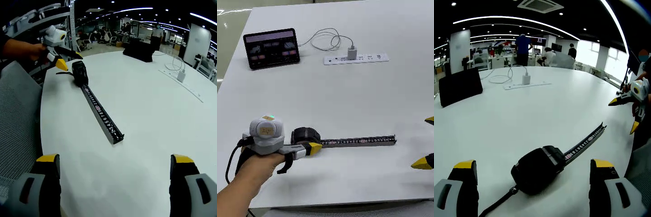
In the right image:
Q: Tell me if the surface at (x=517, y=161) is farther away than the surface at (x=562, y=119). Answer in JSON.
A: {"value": false}
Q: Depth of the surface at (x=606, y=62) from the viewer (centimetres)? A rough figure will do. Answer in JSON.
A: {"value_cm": 384}
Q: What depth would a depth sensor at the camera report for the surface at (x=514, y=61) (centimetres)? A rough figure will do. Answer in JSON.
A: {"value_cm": 302}
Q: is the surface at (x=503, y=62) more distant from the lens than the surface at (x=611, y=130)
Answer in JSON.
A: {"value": true}
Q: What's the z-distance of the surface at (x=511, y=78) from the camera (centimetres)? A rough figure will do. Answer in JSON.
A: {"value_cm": 60}
